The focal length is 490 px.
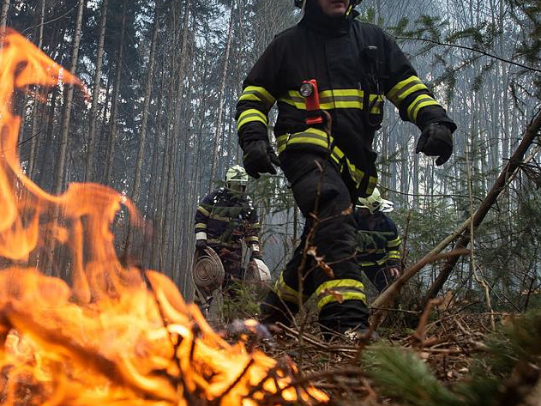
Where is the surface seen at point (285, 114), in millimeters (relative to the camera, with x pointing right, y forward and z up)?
(79, 4093, 718)

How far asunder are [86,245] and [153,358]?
2281cm

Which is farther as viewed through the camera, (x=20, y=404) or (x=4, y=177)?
(x=4, y=177)

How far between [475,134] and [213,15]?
85.7 ft

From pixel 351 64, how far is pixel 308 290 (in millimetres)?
1852

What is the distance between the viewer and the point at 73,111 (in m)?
23.2

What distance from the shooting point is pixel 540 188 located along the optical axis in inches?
180

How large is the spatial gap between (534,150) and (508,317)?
8.74 ft

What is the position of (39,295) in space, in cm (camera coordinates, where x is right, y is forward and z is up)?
(-128, 251, -51)

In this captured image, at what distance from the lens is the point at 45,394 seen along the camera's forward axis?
5.68 ft

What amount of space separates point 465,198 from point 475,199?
3.47 ft

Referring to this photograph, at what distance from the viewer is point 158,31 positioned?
82.9 feet

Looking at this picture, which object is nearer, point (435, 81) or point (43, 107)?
point (435, 81)

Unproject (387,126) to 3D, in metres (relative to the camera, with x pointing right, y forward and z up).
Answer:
(4.55, 22.31, 3.24)

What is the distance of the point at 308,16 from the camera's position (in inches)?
174

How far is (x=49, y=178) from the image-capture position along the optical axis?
2495 centimetres

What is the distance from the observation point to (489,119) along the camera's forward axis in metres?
32.6

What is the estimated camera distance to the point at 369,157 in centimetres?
417

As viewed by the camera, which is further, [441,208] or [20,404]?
[441,208]

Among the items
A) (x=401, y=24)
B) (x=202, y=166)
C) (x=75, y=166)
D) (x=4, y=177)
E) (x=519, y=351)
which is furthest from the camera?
(x=202, y=166)

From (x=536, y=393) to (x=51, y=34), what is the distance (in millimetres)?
23334

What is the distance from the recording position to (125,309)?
2112 mm

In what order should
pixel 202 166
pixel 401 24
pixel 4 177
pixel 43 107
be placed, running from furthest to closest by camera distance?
pixel 202 166 → pixel 43 107 → pixel 401 24 → pixel 4 177
